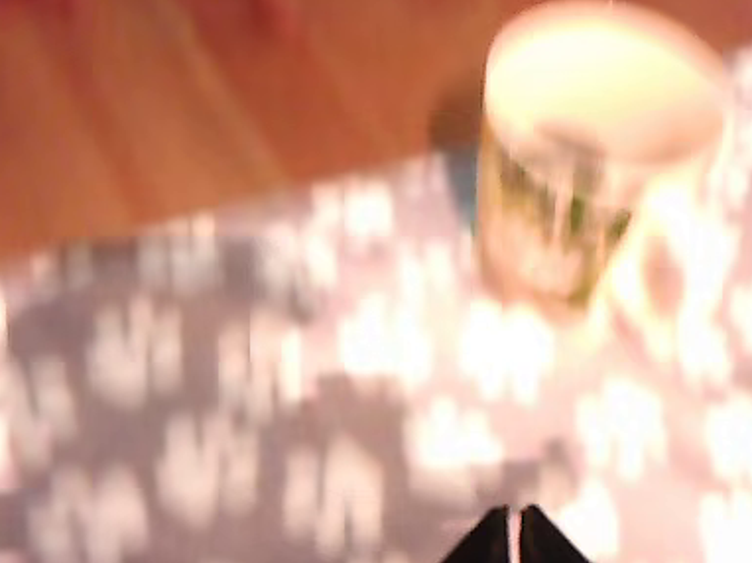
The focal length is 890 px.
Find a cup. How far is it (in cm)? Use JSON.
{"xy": [609, 99], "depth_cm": 33.0}
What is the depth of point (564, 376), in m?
0.314
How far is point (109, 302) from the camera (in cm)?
30.8
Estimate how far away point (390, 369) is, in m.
0.307
